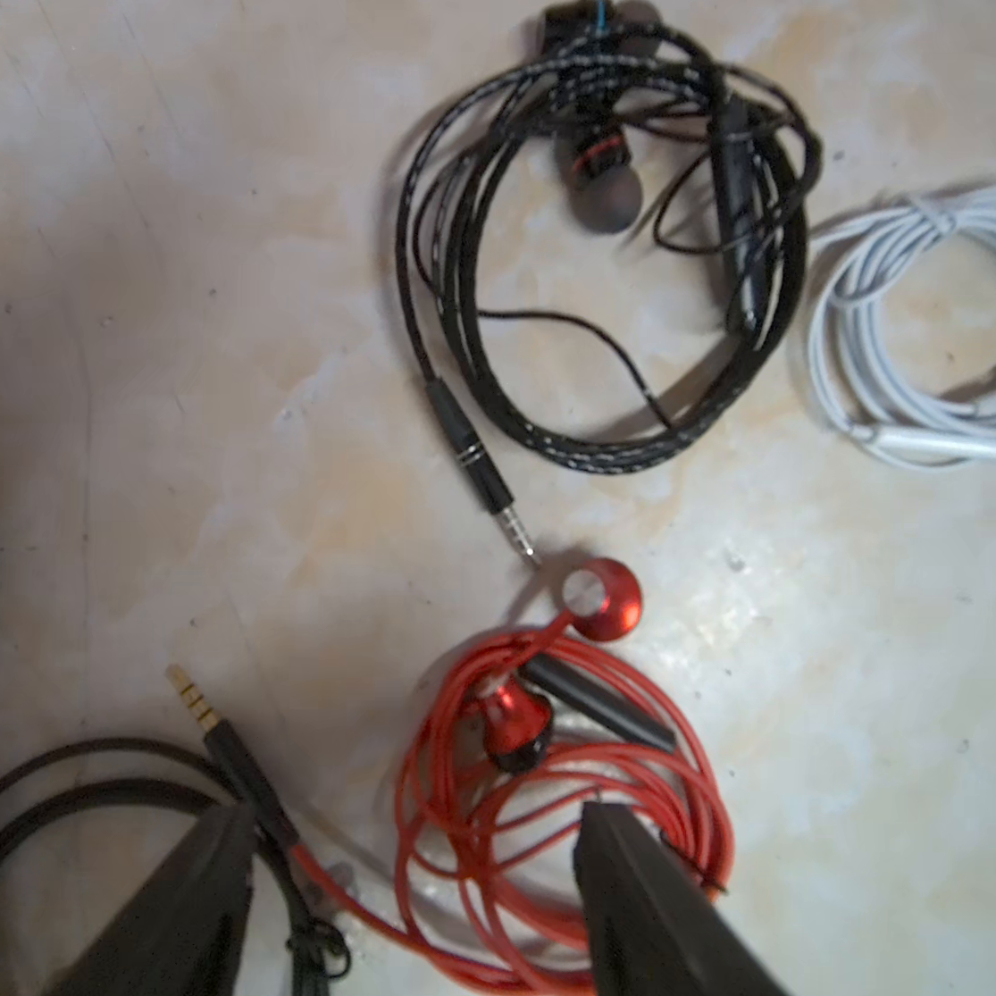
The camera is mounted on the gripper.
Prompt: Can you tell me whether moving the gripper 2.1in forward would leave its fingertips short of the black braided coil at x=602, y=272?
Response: Yes

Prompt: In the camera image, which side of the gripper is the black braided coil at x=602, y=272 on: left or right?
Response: Right

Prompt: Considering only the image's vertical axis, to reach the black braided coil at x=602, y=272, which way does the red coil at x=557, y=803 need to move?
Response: Up

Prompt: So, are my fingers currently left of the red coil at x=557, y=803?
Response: Yes

